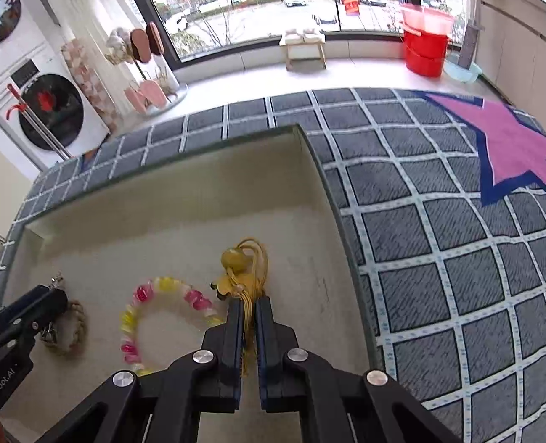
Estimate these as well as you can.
Is the surface at 74,147 more remote from the camera than the surface at 84,415? -> Yes
Which sits in front relative to the camera, the surface at 100,142 or the surface at 115,280? -> The surface at 115,280
The surface at 83,336 from the surface at 100,142, distance? -> 67.4 inches
I need to know if the surface at 83,336 is closer than 9.3 inches to the camera. -> Yes
Let me know the depth of the surface at 441,235. -> 5.2 inches
